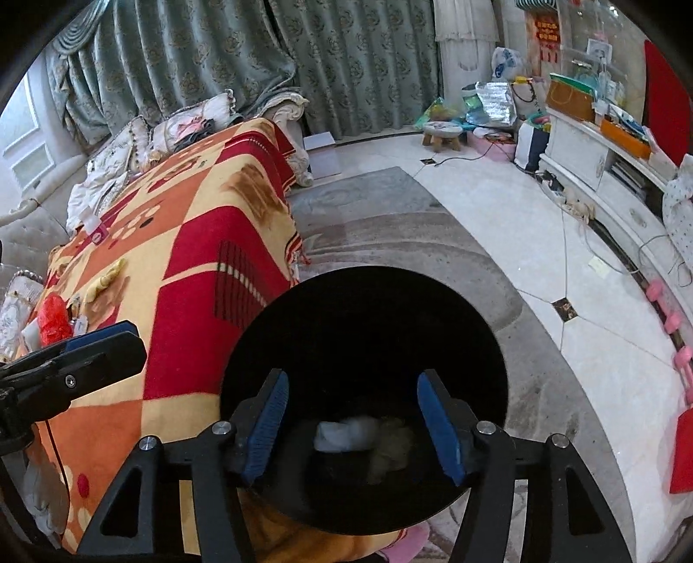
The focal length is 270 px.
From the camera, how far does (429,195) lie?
43.19 inches

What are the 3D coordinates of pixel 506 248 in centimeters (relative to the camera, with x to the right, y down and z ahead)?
(58.1, -21.8, 84.3)

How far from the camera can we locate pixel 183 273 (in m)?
0.247

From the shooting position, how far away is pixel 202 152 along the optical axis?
24.30 inches

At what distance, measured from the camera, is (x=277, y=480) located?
151 millimetres

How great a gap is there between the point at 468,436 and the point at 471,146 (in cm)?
188.9

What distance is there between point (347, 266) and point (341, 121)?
59.34 inches

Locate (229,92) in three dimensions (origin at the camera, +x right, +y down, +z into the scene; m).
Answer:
(-0.727, -1.319, 1.111)

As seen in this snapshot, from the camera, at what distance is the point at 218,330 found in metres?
0.206

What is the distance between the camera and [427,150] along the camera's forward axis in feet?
4.746

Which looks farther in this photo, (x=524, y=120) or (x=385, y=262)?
(x=524, y=120)

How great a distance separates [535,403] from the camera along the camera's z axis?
52.4 centimetres

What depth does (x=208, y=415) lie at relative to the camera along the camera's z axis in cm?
15.7

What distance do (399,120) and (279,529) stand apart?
2365 mm

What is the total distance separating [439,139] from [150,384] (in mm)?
1801

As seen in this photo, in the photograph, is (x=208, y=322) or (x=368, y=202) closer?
(x=208, y=322)

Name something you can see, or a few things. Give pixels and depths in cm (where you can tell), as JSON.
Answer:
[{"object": "grey rug", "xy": [390, 234], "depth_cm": 96.2}, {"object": "beige crumpled paper", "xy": [392, 446]}, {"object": "round black trash bin", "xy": [368, 321], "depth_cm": 23.5}, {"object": "white crumpled tissue", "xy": [347, 435]}]

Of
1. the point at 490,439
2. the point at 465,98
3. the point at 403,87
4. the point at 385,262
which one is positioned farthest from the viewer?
the point at 403,87
